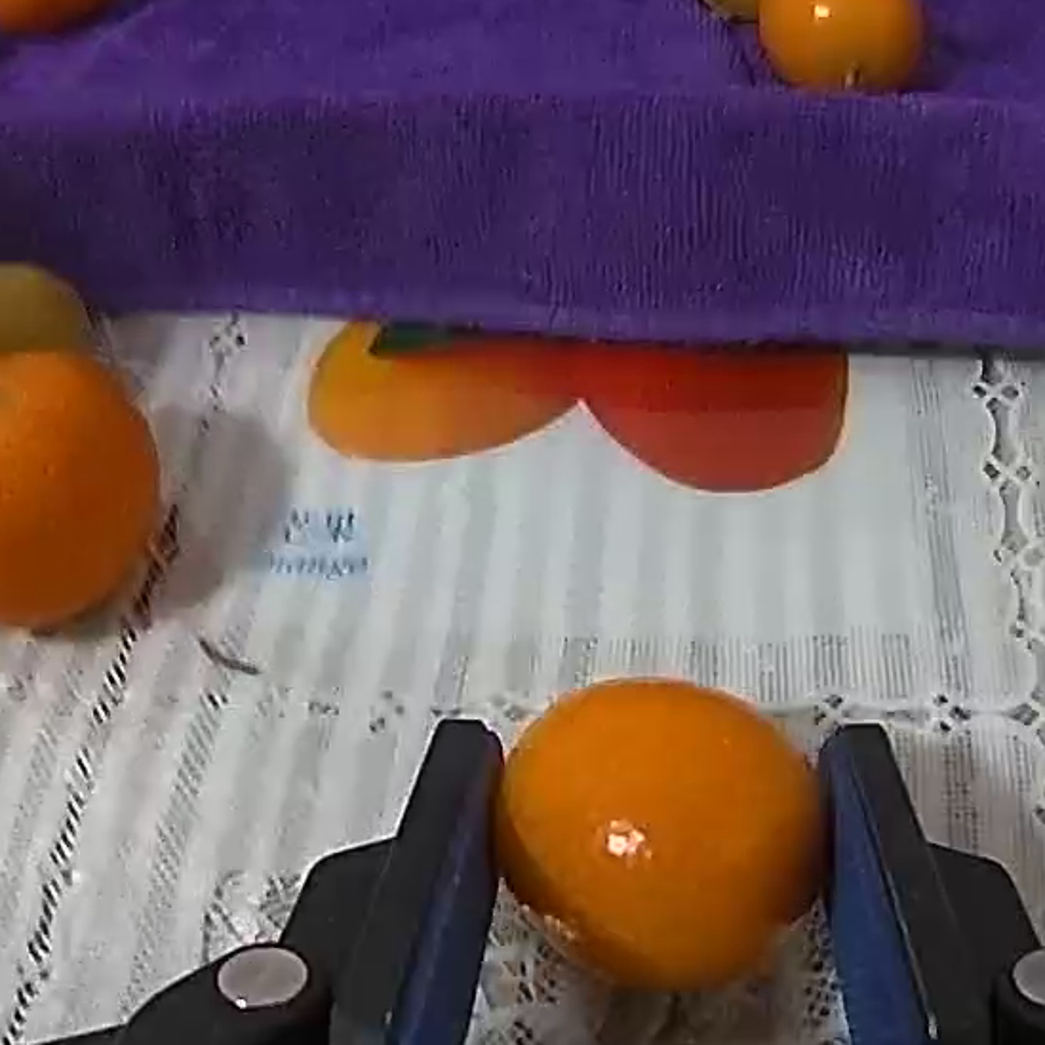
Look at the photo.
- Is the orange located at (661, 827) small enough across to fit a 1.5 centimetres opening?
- No
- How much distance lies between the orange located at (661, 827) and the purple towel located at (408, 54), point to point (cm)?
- 19.8 centimetres
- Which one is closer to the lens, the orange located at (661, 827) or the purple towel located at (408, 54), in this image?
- The orange
